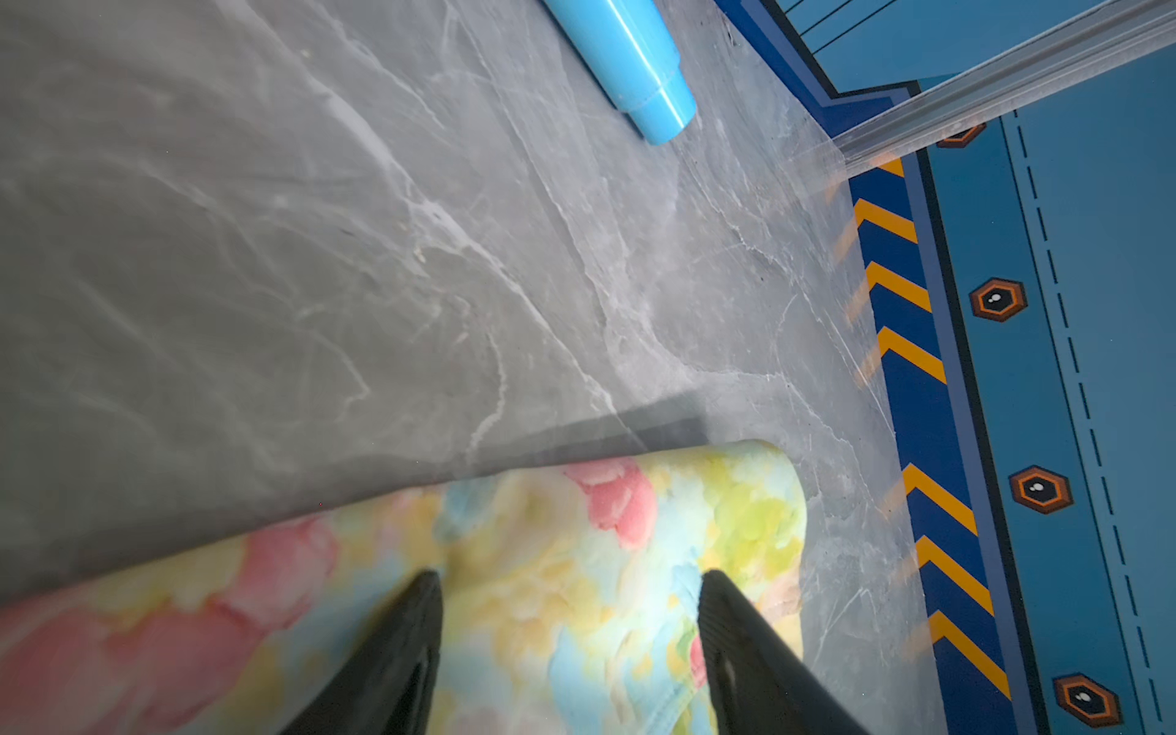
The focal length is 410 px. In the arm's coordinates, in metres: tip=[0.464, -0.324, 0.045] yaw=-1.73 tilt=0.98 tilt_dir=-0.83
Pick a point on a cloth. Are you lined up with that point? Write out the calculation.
Cloth: at (521, 528)
Where the gripper would land if lowered straight down: (534, 587)
Error right in the picture ≈ -0.004 m
Error up in the picture ≈ 0.014 m
Picture right, in the arm's axes = (cos(yaw), sin(yaw)) = (cos(-1.73), sin(-1.73)) = (-0.159, -0.987)
Picture up, in the arm's axes = (-sin(yaw), cos(yaw)) = (0.987, -0.159)
Move = error right × picture right + error up × picture up = -0.004 × (-0.159, -0.987) + 0.014 × (0.987, -0.159) = (0.014, 0.002) m
New position = tip + move = (0.464, -0.324) + (0.014, 0.002) = (0.478, -0.322) m
Length of the move = √(0.014² + 0.002²) = 0.014 m
Lined up (within 0.02 m)? 0.014 < 0.02, so yes
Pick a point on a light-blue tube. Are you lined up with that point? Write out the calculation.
Light-blue tube: at (623, 57)
Where the gripper would land if lowered straight down: (534, 587)
Error right in the picture ≈ 0.029 m
Error up in the picture ≈ 0.168 m
Picture right, in the arm's axes = (cos(yaw), sin(yaw)) = (cos(-1.73), sin(-1.73)) = (-0.159, -0.987)
Picture up, in the arm's axes = (-sin(yaw), cos(yaw)) = (0.987, -0.159)
Move = error right × picture right + error up × picture up = 0.029 × (-0.159, -0.987) + 0.168 × (0.987, -0.159) = (0.161, -0.055) m
New position = tip + move = (0.464, -0.324) + (0.161, -0.055) = (0.625, -0.379) m
Length of the move = √(0.161² + (-0.055)²) = 0.170 m
Lined up (within 0.02 m)? 0.170 ≥ 0.02, so no
